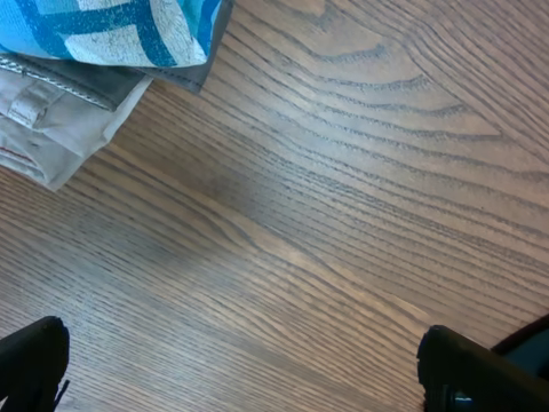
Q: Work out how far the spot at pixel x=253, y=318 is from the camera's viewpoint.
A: 23.7cm.
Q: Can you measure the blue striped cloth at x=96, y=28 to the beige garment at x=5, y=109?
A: 7.4cm.
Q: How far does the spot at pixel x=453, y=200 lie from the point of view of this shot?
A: 24.0cm.
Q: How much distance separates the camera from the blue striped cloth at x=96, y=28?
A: 10.9cm.
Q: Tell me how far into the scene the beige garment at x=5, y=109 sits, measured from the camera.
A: 15.0cm.
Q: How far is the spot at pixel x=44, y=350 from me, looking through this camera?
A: 8.1cm.
